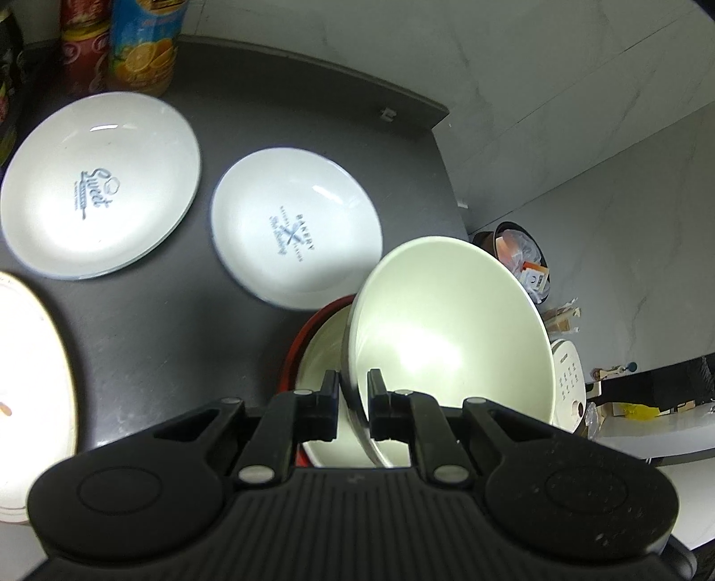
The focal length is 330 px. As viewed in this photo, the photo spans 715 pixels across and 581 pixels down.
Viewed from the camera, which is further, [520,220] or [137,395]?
[520,220]

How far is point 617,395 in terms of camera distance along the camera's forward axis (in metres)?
0.890

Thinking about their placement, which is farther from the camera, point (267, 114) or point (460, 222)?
point (460, 222)

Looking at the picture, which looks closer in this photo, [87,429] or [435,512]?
[435,512]

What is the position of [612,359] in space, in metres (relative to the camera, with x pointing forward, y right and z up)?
(0.695, 0.698, -0.170)

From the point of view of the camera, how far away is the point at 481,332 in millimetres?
218

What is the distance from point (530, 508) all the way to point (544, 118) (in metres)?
0.709

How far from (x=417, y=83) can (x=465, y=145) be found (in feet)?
0.714

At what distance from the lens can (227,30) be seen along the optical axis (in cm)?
27.7

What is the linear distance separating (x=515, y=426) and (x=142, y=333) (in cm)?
26.2

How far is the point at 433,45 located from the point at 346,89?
5.58 inches

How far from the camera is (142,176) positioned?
246mm

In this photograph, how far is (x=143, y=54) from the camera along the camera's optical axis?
201 millimetres

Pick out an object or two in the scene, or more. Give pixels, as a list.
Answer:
- red bowl [313, 358]

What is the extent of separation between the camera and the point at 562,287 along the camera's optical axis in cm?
82.8

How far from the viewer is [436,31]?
0.327 metres

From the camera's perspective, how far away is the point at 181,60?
0.284m

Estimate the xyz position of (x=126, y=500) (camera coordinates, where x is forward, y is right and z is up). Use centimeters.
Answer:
(4.2, -4.3, -3.8)
